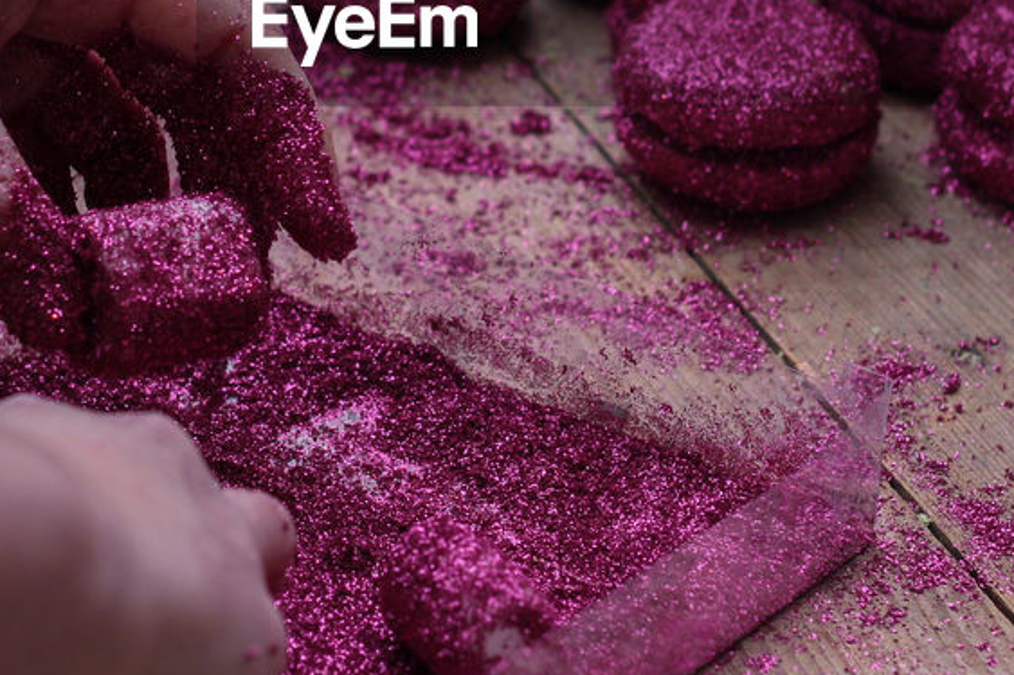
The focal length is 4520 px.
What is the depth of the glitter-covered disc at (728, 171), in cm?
80.4
